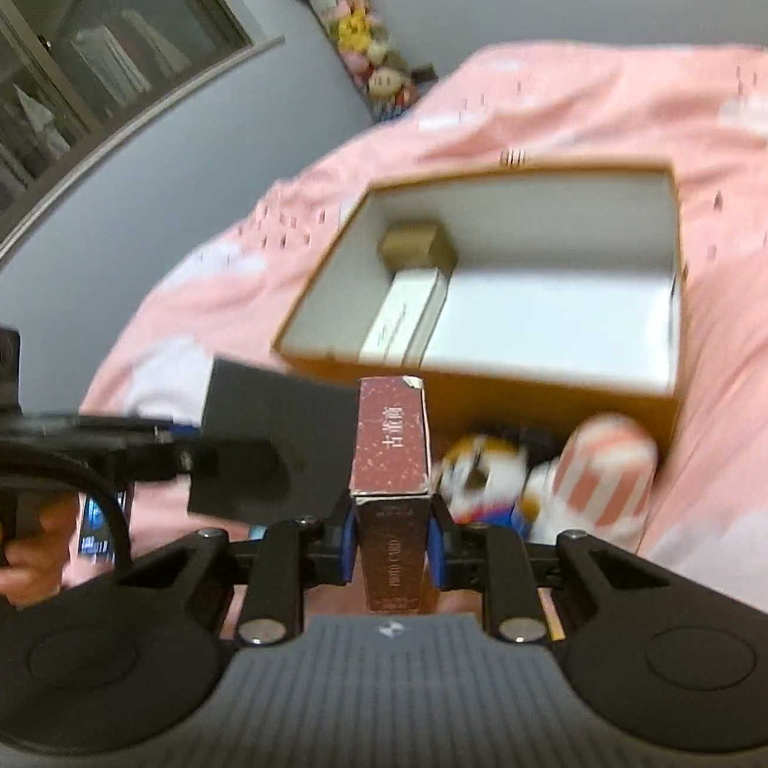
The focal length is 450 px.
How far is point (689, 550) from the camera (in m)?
0.17
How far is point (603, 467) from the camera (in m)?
0.20
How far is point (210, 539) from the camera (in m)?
0.09
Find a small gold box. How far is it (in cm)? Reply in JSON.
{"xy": [409, 244], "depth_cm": 42.2}
